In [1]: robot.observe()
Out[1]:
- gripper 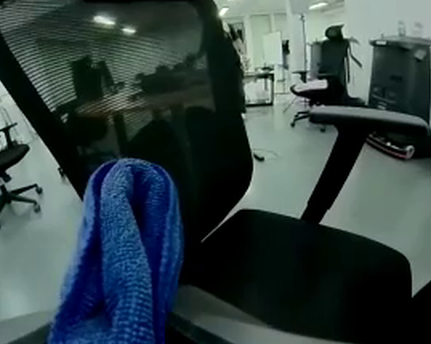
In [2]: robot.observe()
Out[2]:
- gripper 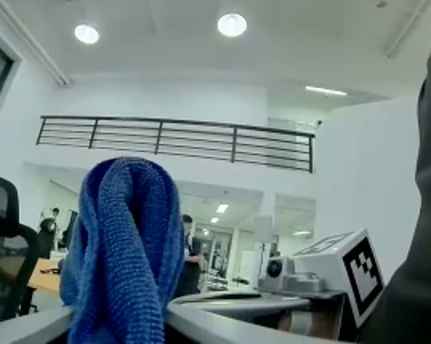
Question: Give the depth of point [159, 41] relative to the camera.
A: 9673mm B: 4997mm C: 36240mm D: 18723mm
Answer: B

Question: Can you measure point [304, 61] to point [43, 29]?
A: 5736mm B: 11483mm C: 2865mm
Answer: A

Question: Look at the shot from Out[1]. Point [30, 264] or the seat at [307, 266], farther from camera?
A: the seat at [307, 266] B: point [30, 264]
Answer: B

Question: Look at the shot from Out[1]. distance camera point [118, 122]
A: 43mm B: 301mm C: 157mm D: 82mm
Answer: B

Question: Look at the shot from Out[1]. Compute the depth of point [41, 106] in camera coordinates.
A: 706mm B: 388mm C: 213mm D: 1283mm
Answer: C

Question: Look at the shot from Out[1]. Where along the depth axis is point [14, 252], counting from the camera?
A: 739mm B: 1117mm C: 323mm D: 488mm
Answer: B

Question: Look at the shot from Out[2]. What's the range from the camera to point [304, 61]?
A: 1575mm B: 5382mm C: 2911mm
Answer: B

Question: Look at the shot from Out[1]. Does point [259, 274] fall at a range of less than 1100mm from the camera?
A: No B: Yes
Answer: B

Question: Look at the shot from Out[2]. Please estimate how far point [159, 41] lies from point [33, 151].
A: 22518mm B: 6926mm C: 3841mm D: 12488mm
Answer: C

